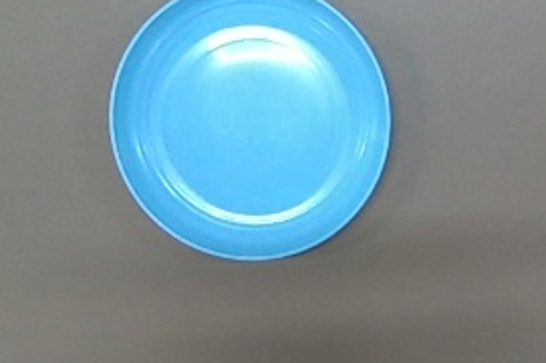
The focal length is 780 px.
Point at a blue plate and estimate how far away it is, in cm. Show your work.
Position in the image: (248, 113)
Edges: (109, 119), (389, 119)
Size in pixels = 389 - 109 = 280 px
Real size ≈ 19.7 cm
Distance = focal length × real size / size in pixels = 780 × 19.7 / 280 = 54.9 cm
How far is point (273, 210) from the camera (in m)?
0.569
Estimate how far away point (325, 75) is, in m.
0.556
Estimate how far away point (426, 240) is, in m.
0.579
